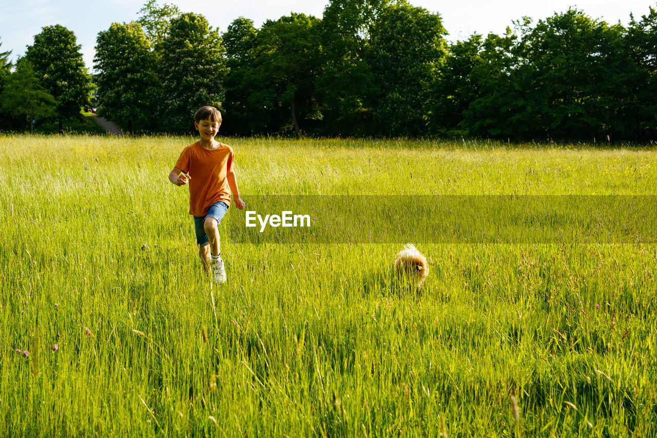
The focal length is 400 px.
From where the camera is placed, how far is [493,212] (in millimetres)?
5664

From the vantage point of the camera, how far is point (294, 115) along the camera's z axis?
39938 millimetres

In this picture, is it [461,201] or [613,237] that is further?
[461,201]

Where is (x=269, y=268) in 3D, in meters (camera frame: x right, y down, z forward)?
(-0.52, 0.44, 3.55)

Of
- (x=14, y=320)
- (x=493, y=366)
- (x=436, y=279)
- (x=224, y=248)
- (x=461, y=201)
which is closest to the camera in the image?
(x=493, y=366)

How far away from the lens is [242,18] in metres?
43.1

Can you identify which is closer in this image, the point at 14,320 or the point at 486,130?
the point at 14,320

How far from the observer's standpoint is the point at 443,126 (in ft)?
106

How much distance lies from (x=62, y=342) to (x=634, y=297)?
152 inches

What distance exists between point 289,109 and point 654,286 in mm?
42376

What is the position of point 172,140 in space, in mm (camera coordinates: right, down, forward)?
(-7202, -3619, 18500)

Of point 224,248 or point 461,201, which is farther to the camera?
point 461,201

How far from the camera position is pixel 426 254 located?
403 centimetres

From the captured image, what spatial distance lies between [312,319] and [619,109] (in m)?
34.6

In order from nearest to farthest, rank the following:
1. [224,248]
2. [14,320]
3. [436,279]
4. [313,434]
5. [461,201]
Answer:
1. [313,434]
2. [14,320]
3. [436,279]
4. [224,248]
5. [461,201]

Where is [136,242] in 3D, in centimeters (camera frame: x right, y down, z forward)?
(-212, 26, 442)

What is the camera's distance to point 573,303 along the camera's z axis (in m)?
3.00

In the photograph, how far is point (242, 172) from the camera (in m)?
8.59

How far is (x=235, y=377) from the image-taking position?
1927 millimetres

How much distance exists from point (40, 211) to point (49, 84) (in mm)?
47940

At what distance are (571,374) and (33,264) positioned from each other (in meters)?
4.19

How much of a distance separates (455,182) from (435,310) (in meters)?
5.47

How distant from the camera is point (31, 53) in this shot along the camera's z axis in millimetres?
42875
